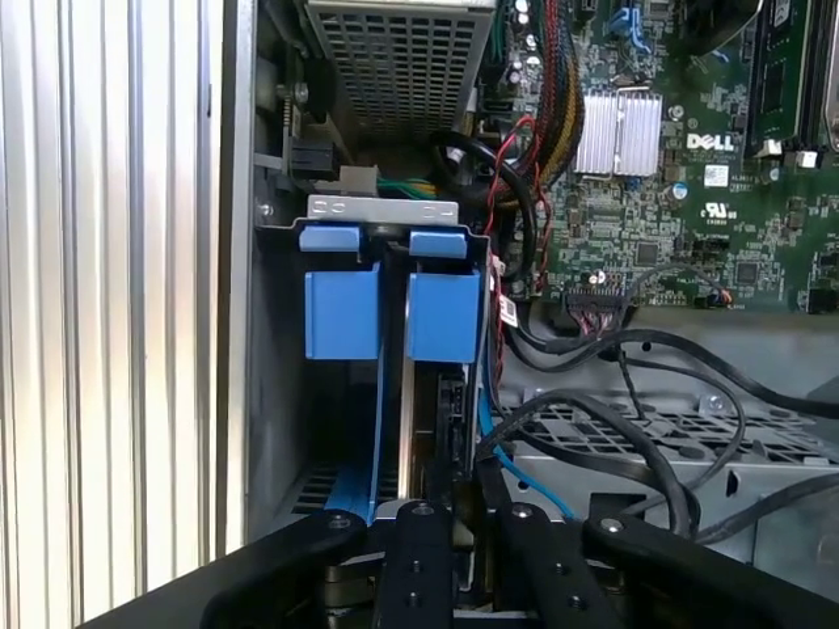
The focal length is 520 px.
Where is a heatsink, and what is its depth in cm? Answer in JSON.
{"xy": [622, 130], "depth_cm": 27.7}
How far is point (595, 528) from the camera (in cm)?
9.8
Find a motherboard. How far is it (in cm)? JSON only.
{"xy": [724, 199], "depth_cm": 28.7}
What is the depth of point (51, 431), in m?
0.31
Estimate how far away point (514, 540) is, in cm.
9.5
